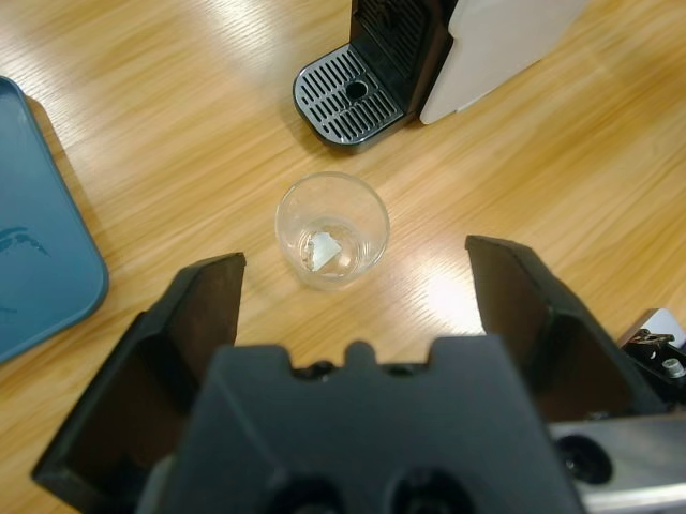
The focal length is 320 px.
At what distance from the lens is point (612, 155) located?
324 millimetres

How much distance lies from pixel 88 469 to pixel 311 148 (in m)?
0.281

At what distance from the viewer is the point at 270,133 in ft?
0.947

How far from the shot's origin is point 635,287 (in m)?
0.305

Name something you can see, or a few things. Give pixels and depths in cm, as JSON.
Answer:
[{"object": "drip grate", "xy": [345, 96], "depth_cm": 27.6}]

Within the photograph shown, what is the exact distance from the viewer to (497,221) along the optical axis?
0.300 metres

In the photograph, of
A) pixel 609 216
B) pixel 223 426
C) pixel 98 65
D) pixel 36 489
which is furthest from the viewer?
pixel 609 216

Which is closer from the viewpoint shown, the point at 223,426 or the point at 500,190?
the point at 223,426

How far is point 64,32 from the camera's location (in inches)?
11.05

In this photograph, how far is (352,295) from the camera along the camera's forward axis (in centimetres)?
27.7

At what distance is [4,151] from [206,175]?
171 millimetres

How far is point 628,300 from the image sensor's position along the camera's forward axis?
0.992 ft

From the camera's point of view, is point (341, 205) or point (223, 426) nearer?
point (223, 426)

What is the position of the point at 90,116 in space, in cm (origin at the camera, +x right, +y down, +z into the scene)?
(-22.7, -14.1, 27.3)

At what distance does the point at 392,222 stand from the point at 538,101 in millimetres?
205

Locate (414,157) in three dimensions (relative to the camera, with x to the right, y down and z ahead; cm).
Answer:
(6.0, -11.3, 30.1)

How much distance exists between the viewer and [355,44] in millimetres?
274

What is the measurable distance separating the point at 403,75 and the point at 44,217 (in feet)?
1.022
